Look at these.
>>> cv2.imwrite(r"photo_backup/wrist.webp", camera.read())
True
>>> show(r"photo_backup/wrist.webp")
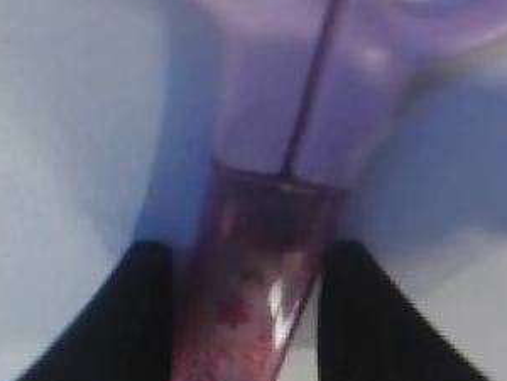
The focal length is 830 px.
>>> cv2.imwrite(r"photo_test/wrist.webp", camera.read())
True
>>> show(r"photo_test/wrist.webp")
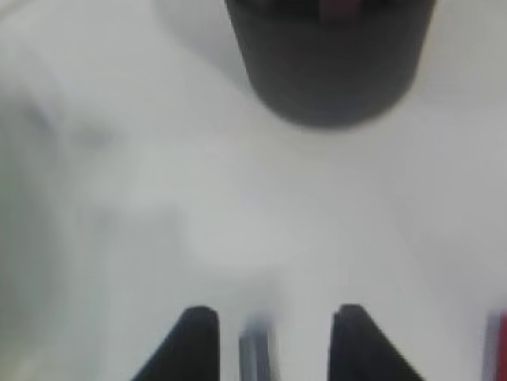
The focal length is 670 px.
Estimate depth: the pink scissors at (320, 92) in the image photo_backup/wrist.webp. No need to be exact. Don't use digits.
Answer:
one hundred five millimetres
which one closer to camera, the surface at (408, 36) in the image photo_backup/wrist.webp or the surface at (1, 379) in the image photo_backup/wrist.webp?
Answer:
the surface at (408, 36) in the image photo_backup/wrist.webp
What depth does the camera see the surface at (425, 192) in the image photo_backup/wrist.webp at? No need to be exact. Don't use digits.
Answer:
one hundred eighteen millimetres
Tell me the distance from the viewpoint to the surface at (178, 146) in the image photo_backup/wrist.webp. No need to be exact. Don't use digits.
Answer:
one hundred twelve millimetres
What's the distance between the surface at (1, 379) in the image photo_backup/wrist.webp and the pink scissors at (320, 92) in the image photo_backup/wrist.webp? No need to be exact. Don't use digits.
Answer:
seventy-one millimetres
